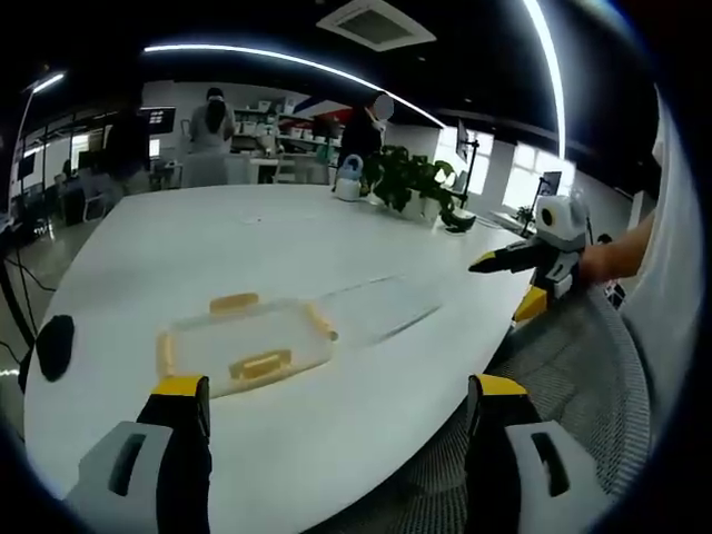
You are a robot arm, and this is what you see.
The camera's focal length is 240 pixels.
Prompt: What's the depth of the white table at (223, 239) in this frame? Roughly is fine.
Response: 18 in.

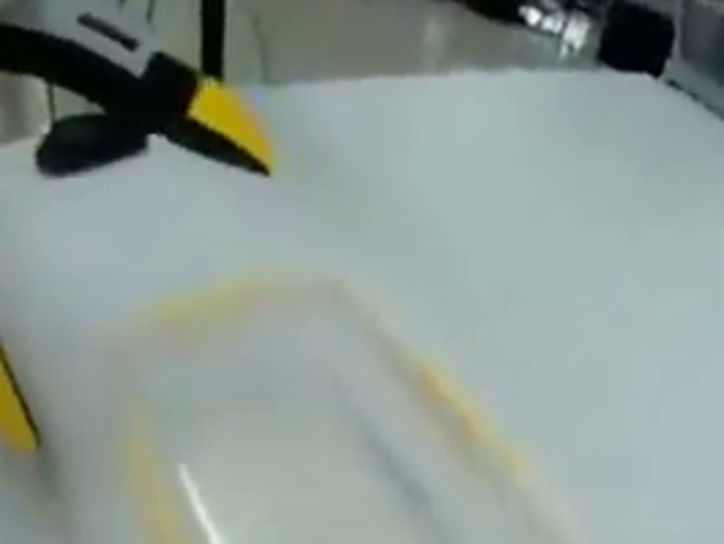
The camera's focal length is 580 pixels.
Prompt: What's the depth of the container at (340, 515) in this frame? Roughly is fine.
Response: 9 in.

